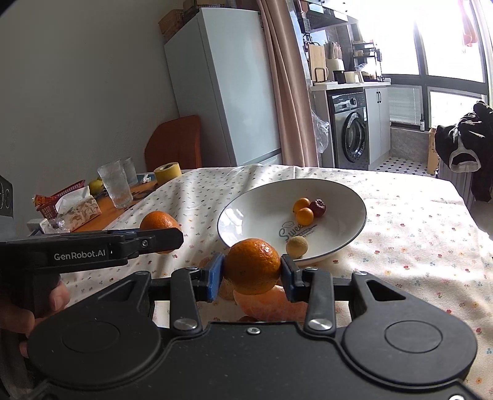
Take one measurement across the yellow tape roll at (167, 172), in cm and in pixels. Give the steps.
Actual size: about 7.9 cm
Edge pixels: (155, 178), (179, 166)
Apparent size = sqrt((179 - 155)^2 + (178 - 166)^2) = 27 px
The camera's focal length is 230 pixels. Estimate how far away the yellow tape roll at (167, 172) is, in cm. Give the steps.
Depth = focal length * actual size / apparent size = 230 * 7.9 / 27 = 67.3 cm
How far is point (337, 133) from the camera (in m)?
1.604
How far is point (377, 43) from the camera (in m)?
1.932
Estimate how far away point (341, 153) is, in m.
1.702
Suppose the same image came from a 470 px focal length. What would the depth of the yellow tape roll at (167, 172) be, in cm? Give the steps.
Depth = focal length * actual size / apparent size = 470 * 7.9 / 27 = 137.5 cm
